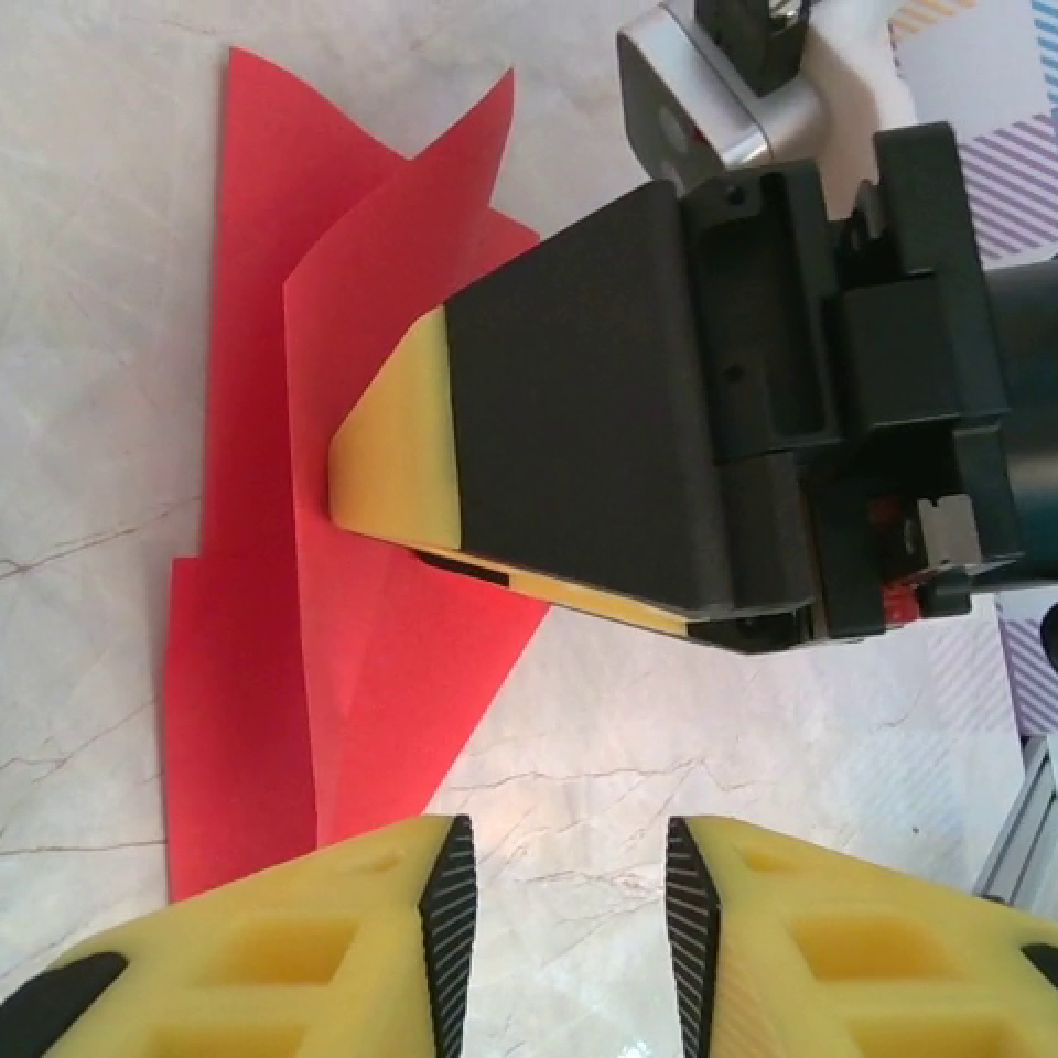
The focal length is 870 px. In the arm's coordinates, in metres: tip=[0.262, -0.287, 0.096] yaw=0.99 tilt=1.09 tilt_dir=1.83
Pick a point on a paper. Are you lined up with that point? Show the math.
Paper: pixel (333, 666)
Where the gripper would land if lowered vertically: (179, 830)
Gap right in the image ≈ 0.024 m
Gap up in the image ≈ 0.028 m
Image right, in the arm's axes = (cos(yaw), sin(yaw)) = (cos(0.99), sin(0.99)) = (0.549, 0.836)
Image up, in the arm's axes = (-sin(yaw), cos(yaw)) = (-0.836, 0.549)
Move = gap right * image right + gap up * image up = 0.024 * (0.549, 0.836) + 0.028 * (-0.836, 0.549) = (-0.010, 0.035) m
Target = tip + move = (0.262, -0.287) + (-0.010, 0.035) = (0.252, -0.252) m
Distance to move = sqrt((-0.010)^2 + 0.035^2) = 0.036 m
Lined up (within 0.02 m)? 0.036 >= 0.02, so no
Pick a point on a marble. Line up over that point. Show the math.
Marble: pixel (42, 133)
Where the gripper would land if lowered vertically: (179, 830)
Gap right in the image ≈ -0.037 m
Gap up in the image ≈ 0.108 m
Image right, in the arm's axes = (cos(yaw), sin(yaw)) = (cos(0.99), sin(0.99)) = (0.549, 0.836)
Image up, in the arm's axes = (-sin(yaw), cos(yaw)) = (-0.836, 0.549)
Move = gap right * image right + gap up * image up = -0.037 * (0.549, 0.836) + 0.108 * (-0.836, 0.549) = (-0.111, 0.028) m
Target = tip + move = (0.262, -0.287) + (-0.111, 0.028) = (0.151, -0.259) m
Distance to move = sqrt((-0.111)^2 + 0.028^2) = 0.114 m
Lined up to begin with (within 0.02 m)? 0.114 >= 0.02, so no
